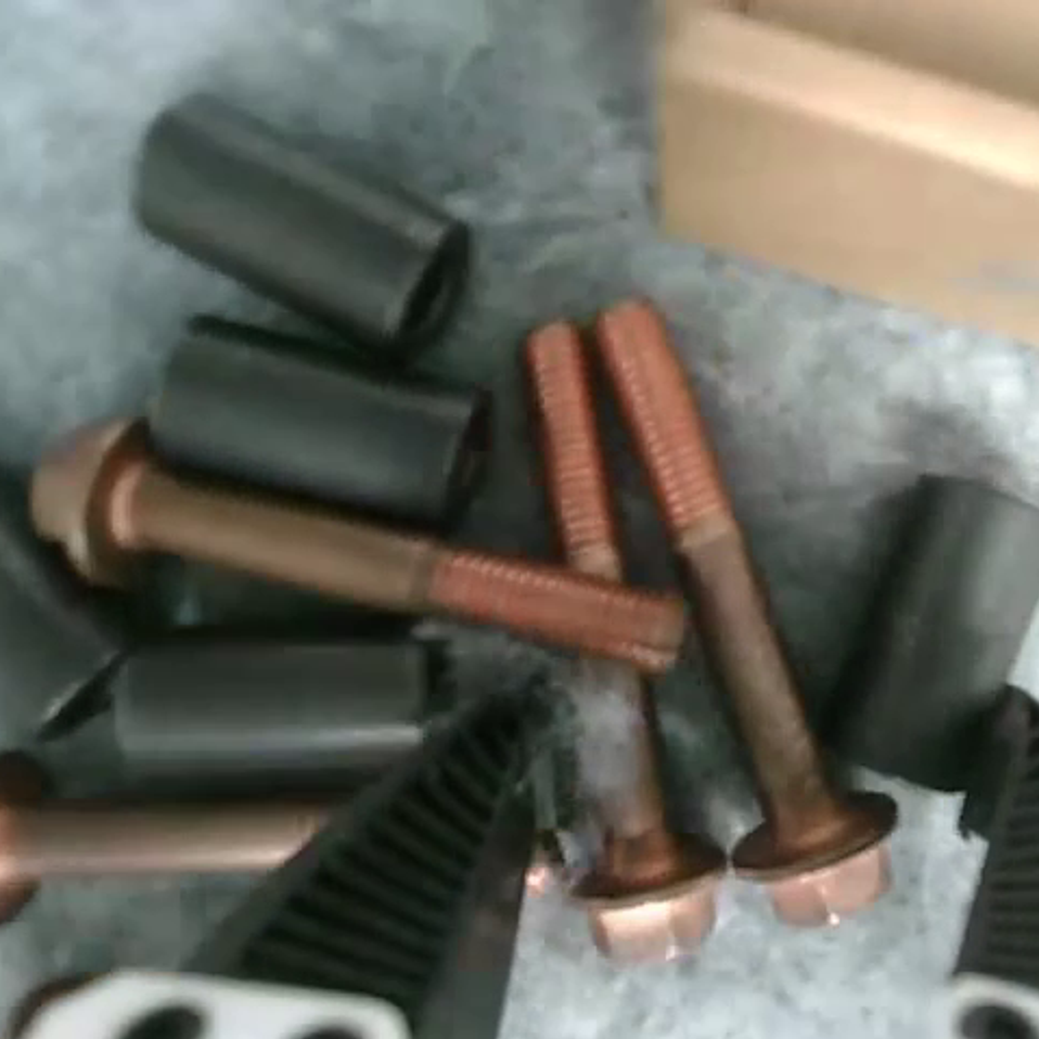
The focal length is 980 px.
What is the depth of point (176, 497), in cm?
11.0
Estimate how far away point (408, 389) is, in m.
0.108
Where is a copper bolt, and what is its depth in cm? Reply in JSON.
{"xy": [107, 499], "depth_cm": 11.0}
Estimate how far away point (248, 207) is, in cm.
10.1
